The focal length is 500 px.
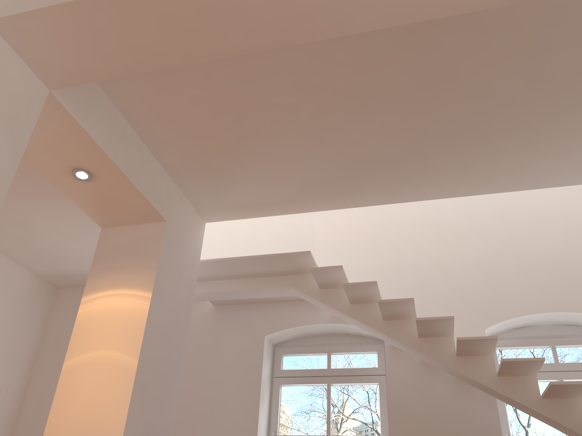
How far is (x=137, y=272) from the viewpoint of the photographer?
4060 mm

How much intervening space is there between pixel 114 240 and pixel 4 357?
2676 millimetres

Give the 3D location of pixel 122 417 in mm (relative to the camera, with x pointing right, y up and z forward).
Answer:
(-1153, -1366, 3447)

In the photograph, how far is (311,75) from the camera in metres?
3.34

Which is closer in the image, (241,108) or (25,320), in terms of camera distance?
(241,108)

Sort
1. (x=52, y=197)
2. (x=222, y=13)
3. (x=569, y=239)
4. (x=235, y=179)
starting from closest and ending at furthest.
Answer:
(x=222, y=13), (x=235, y=179), (x=52, y=197), (x=569, y=239)

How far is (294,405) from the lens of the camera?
23.5ft

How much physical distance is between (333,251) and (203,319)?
171cm

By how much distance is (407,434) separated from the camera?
185 inches

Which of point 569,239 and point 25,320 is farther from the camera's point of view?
point 25,320

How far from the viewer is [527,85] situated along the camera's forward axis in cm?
333

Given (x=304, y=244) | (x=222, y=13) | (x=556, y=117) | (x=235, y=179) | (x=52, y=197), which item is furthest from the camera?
(x=304, y=244)

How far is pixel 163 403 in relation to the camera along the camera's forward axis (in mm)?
3918

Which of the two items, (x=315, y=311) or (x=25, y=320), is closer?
(x=315, y=311)

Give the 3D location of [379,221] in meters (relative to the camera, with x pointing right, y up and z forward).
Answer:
(1.05, -0.04, 5.95)

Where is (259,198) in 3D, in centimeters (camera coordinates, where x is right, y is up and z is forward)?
(-29, 17, 463)

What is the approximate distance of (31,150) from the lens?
11.5ft

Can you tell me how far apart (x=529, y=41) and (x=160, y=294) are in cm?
316

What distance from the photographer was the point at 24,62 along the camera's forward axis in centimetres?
283

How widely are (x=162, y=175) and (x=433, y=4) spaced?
2653mm

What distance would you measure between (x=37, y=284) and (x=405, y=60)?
5350 millimetres

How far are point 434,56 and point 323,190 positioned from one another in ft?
5.36

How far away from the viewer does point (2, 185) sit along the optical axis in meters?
2.59
